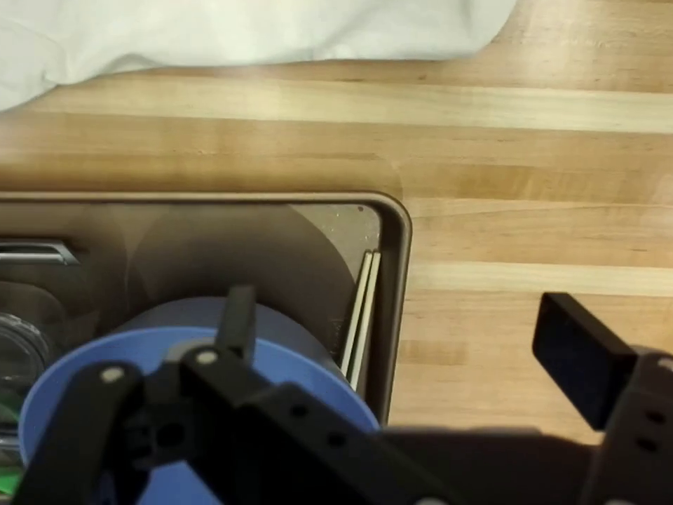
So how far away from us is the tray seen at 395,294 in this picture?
0.396 meters

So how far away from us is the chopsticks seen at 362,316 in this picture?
0.421 meters

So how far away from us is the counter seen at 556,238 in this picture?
0.399 meters

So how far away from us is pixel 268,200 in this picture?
0.341 meters

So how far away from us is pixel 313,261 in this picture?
0.394 meters

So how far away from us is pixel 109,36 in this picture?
0.301 meters

